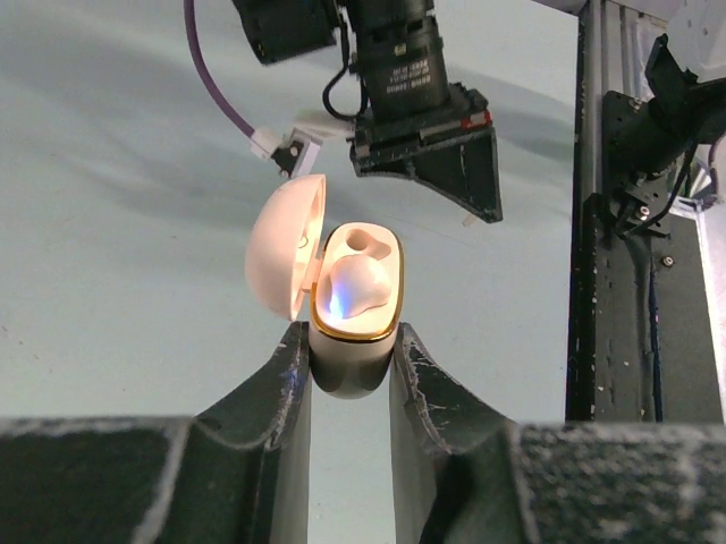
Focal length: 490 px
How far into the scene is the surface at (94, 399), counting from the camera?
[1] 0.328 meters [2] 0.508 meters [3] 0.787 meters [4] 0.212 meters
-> [1]
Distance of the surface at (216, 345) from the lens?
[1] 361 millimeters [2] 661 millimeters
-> [1]
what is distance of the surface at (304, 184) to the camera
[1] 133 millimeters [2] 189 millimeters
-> [1]
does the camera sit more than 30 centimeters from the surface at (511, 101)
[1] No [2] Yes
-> [2]
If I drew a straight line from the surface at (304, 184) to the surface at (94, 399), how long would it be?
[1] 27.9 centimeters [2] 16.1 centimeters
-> [1]
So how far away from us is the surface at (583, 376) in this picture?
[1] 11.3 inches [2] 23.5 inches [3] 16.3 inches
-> [3]
